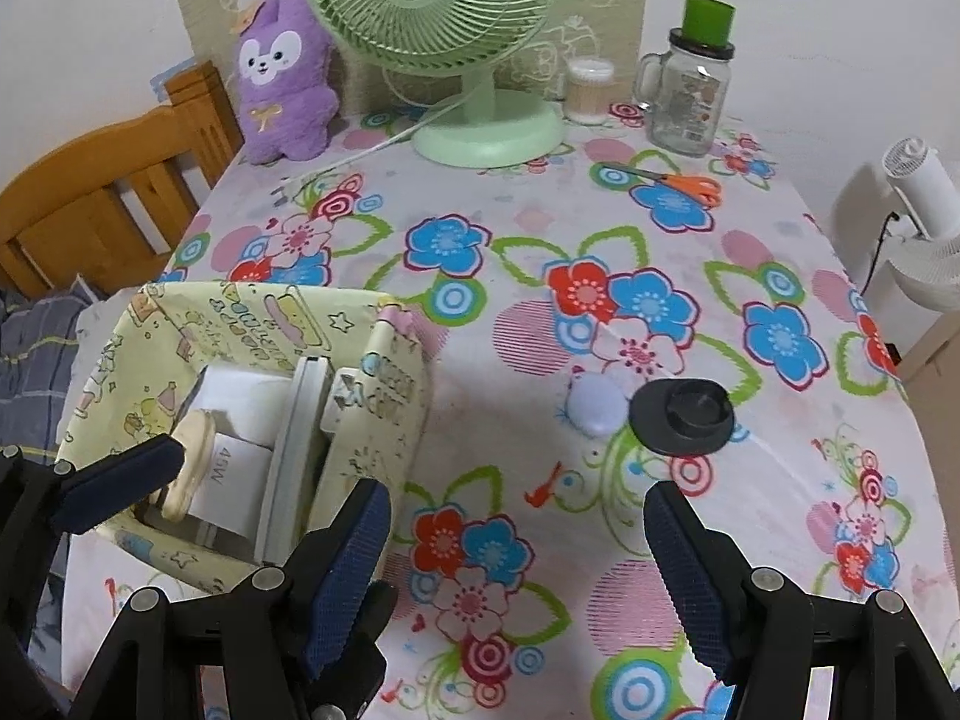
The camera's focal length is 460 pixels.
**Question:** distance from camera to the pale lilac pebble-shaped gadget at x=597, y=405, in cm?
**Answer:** 27.6 centimeters

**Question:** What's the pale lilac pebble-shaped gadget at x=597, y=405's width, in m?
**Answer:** 0.040 meters

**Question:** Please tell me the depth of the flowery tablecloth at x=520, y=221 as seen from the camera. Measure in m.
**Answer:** 0.381 meters

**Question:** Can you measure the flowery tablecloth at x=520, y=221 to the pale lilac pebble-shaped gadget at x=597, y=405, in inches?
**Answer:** 7.5 inches

